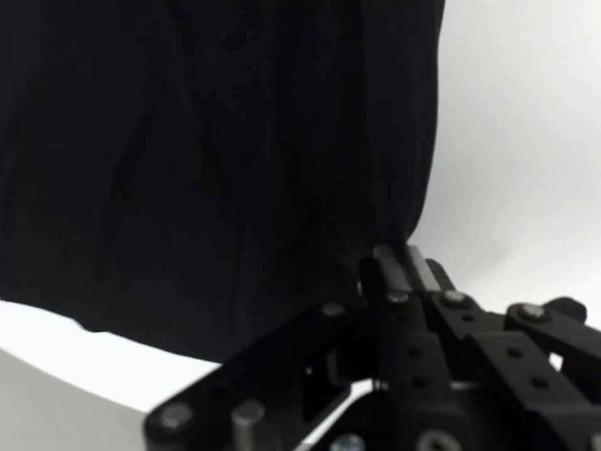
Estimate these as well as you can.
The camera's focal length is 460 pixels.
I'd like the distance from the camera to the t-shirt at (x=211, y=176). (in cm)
31.9 centimetres

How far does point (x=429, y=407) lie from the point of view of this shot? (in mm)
81 millimetres

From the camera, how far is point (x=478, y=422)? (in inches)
3.4 inches

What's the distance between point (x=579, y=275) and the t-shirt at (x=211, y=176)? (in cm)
27.0 centimetres

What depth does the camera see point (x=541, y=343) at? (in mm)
113 millimetres

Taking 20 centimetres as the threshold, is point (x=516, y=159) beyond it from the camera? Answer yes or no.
yes

